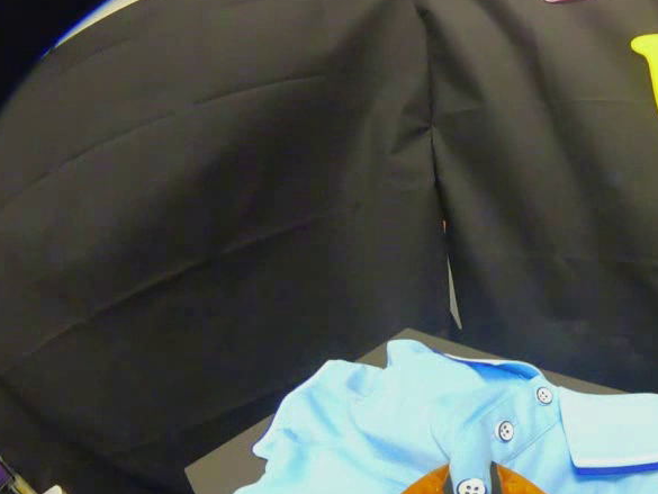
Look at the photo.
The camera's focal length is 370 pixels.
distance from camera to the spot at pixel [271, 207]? Around 71.2 cm.
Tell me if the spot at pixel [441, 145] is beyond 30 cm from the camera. yes
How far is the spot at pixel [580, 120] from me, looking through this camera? Estimated at 57.2 cm.
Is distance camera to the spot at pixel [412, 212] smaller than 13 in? no
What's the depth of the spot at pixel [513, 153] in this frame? The depth is 68.0 cm.
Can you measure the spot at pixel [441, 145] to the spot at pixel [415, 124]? 8.2 cm
